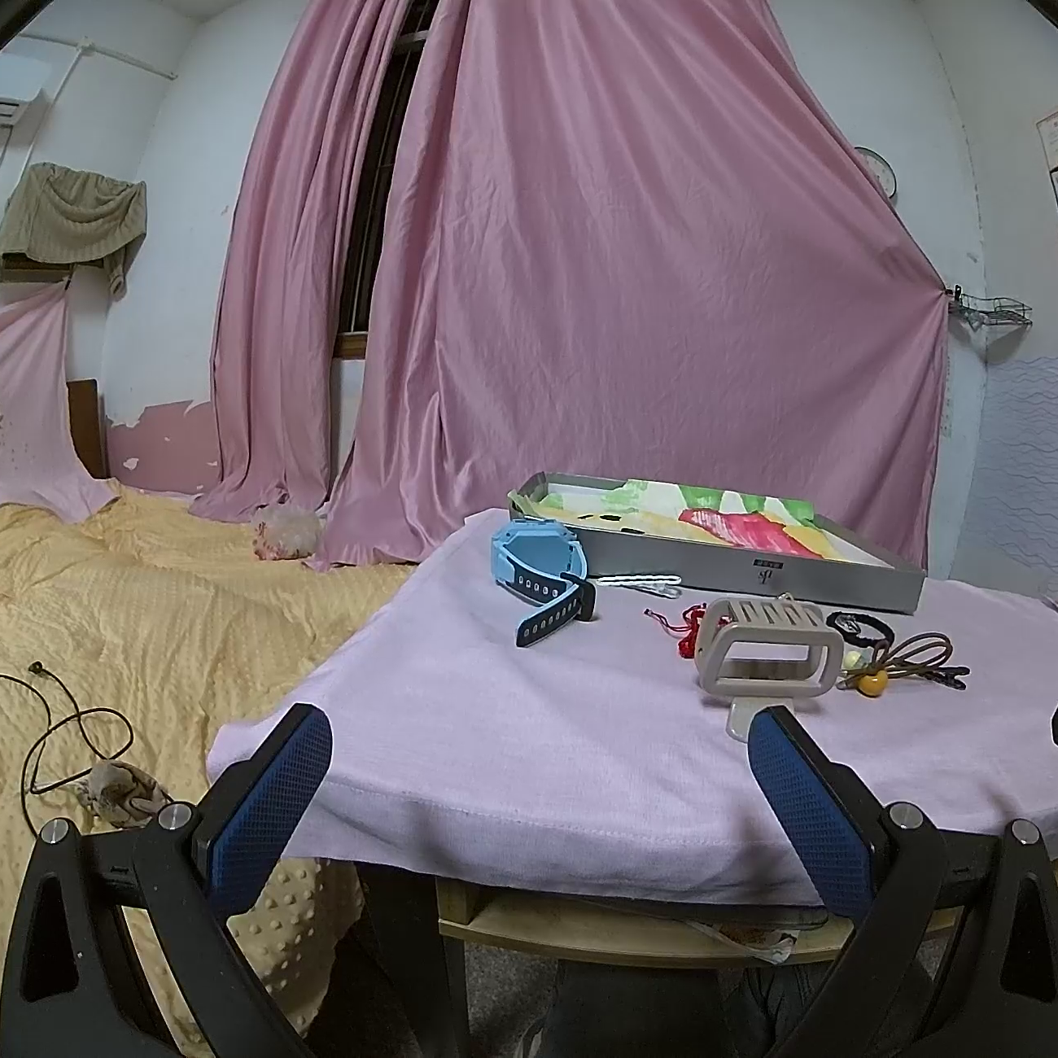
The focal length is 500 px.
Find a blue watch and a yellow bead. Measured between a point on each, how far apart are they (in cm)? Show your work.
Blue watch: pixel (532, 545), depth ≈ 31.2 cm
Yellow bead: pixel (872, 684), depth ≈ 21.8 cm
Offset across the image ≈ 19.5 cm
Depth offset = 31.2 - 21.8 = 9.4 cm
Distance = √(offset across the image² + depth offset²) = √(19.5² + 9.4²) = 21.6 cm
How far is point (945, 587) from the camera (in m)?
0.431
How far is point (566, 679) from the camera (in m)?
0.220
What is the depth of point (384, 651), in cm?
22.2
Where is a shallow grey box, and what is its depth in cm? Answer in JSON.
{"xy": [614, 553], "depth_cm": 33.7}
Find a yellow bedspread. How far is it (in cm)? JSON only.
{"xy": [152, 608], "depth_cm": 70.5}
